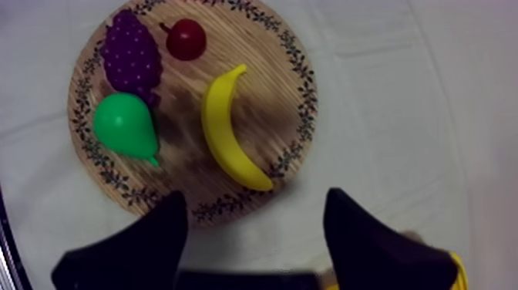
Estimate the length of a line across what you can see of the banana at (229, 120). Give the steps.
Real span ≈ 12.3 cm
Edges: (219, 76), (244, 185)
Apparent span = √((244 - 219)² + (185 - 76)²) = 112 px
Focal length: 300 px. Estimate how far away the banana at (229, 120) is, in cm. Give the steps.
Distance from the camera = focal length × real span / apparent span = 300 × 12.3 / 112 = 32.9 cm
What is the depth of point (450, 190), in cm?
42.5
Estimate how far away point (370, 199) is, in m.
0.39
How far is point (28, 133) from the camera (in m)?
0.28
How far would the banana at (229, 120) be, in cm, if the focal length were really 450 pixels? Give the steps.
Distance from the camera = focal length × real span / apparent span = 450 × 12.3 / 112 = 49.4 cm
